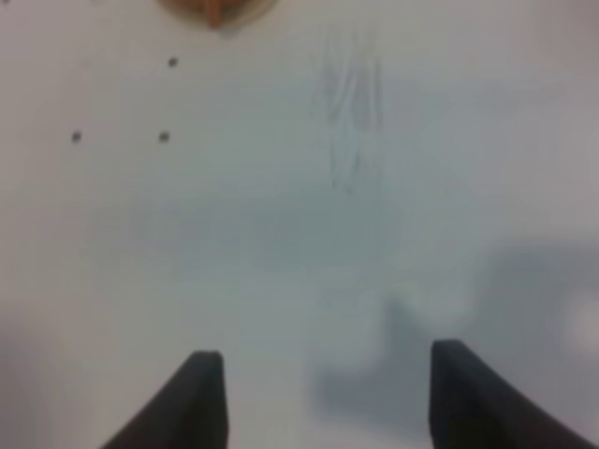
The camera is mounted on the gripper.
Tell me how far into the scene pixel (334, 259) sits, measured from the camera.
Approximately 36.9cm
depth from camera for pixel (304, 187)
Approximately 39.0cm
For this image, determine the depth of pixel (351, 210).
Approximately 38.3cm
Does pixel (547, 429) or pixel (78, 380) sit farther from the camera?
Pixel (78, 380)
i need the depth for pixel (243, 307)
Approximately 35.7cm
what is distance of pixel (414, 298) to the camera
Approximately 35.7cm
